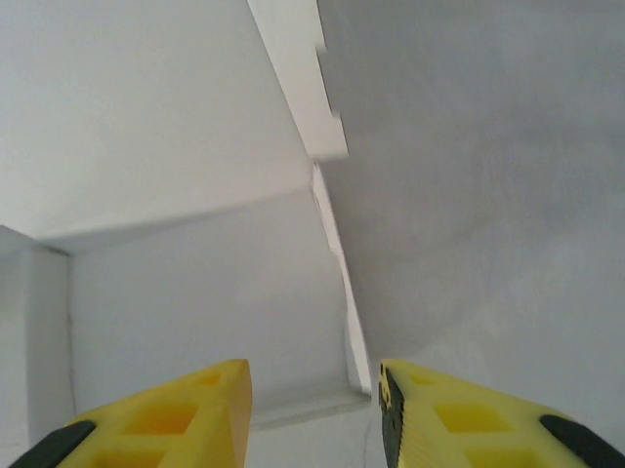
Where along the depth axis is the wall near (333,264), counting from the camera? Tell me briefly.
From the lens, the wall near (333,264) is about 0.244 meters away.

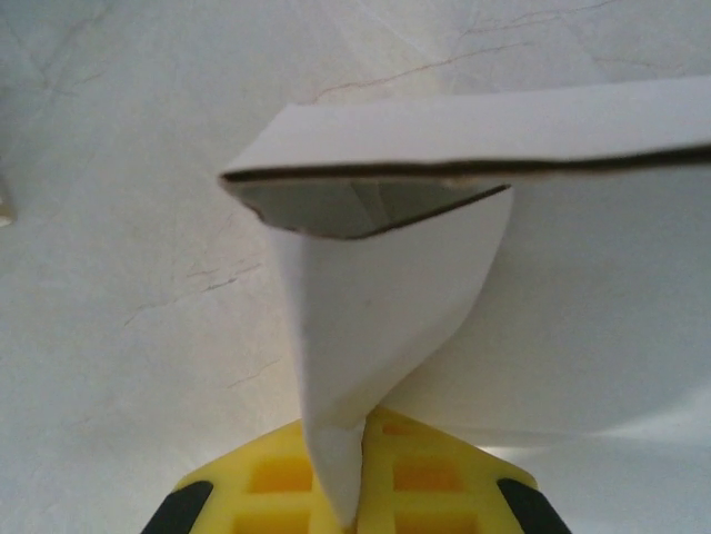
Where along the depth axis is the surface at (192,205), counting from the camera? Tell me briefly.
From the lens, the surface at (192,205) is about 0.119 meters away.

